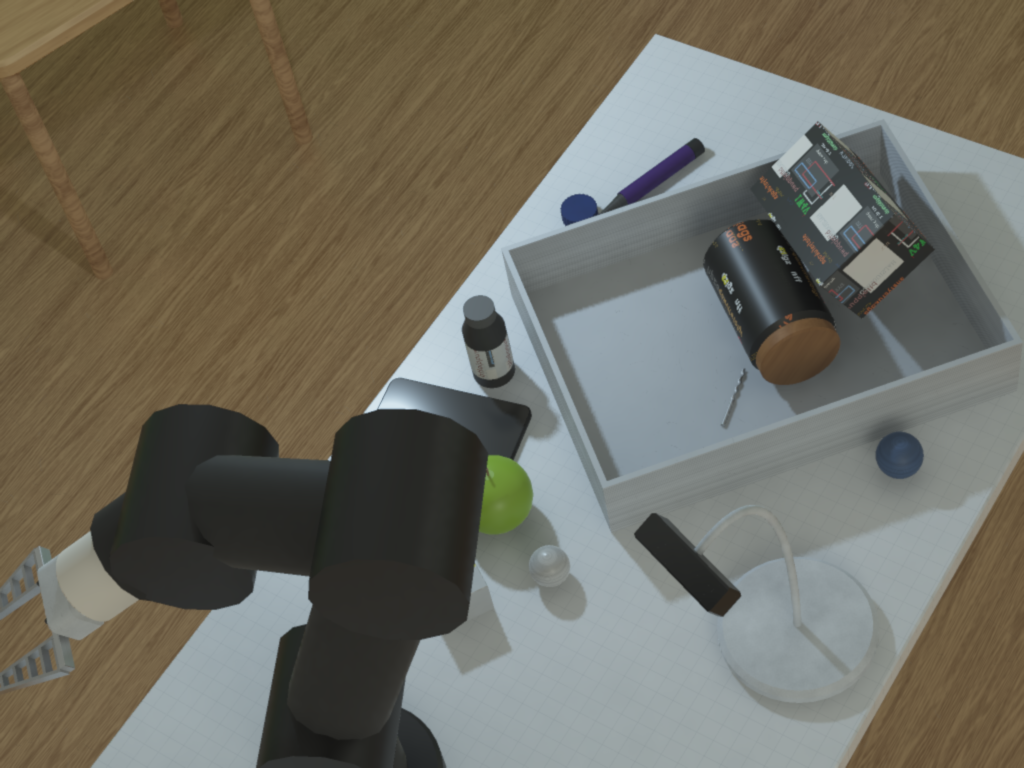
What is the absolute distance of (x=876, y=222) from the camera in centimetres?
176.9

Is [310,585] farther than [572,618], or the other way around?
[572,618]

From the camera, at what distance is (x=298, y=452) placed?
273.9 centimetres

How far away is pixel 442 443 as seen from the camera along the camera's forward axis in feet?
4.224

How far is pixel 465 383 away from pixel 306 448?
86.8 cm

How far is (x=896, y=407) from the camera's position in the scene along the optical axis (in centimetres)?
177.9

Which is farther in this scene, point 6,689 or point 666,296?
point 666,296

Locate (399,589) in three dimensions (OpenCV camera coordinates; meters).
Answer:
(-0.072, 0.132, 1.259)

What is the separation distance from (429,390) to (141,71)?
1524mm

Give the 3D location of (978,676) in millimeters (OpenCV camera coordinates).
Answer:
(570, 357, 2402)

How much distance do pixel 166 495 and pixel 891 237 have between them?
722 mm

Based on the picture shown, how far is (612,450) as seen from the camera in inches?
72.44

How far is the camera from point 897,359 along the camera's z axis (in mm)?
1856

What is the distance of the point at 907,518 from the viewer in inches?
69.19

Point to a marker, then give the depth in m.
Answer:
[657,175], 2.014 m

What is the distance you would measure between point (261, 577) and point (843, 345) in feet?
1.938

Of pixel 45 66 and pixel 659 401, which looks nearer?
pixel 659 401

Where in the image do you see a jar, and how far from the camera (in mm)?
(771,302), 1809 mm

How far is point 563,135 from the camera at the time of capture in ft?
9.914
